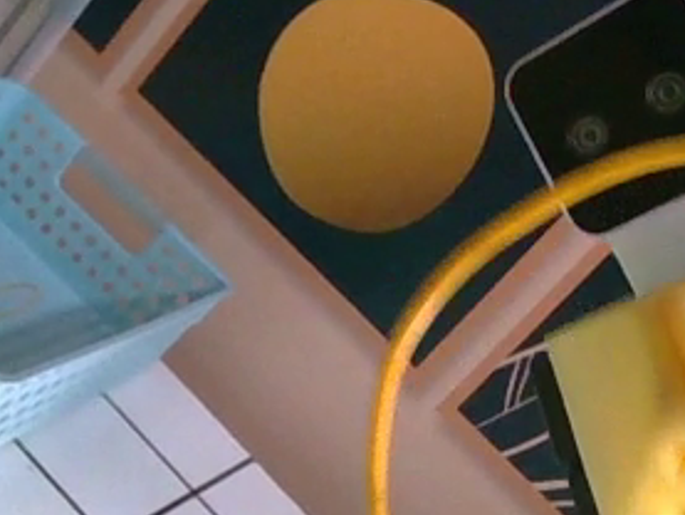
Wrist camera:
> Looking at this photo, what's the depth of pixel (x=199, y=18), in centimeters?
76.1 centimeters
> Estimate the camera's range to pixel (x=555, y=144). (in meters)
0.210 meters
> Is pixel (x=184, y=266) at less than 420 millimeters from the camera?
No
